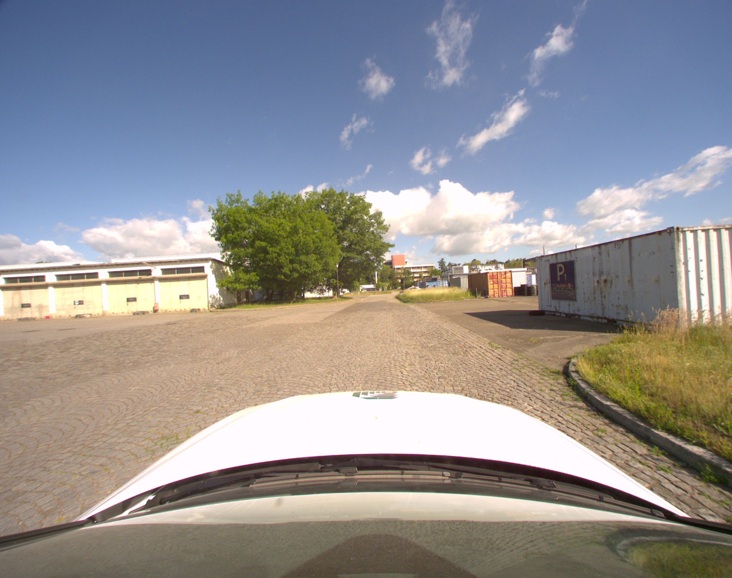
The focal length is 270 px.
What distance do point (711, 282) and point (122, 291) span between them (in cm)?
4275

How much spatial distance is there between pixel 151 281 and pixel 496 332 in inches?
1395

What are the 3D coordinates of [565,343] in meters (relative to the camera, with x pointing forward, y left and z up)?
(6.62, -4.70, -1.34)

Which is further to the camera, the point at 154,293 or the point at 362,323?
the point at 154,293

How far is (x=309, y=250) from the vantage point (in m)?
29.7

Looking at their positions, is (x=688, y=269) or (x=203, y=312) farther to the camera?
(x=203, y=312)

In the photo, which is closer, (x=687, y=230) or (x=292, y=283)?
(x=687, y=230)

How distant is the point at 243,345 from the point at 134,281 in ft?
103

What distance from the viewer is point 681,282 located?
6.62 meters

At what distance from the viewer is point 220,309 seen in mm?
30090

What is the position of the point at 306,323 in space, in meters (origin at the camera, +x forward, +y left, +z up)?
(13.54, 3.21, -1.76)

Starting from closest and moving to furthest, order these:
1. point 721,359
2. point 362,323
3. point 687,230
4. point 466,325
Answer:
1. point 721,359
2. point 687,230
3. point 466,325
4. point 362,323

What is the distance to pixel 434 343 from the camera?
24.5 feet

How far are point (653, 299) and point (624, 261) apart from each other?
1.34m

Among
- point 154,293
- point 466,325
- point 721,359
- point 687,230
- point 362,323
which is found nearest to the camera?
point 721,359

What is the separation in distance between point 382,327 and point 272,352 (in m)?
4.90

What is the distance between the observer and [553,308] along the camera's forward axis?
38.0 feet

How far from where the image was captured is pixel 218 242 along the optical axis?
102 feet

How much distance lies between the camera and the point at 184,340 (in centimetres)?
990

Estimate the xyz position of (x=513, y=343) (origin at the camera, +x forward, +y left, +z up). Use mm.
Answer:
(6922, -3601, -1411)

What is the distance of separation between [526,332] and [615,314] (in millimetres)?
2931

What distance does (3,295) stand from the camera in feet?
101

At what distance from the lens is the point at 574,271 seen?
10111 mm
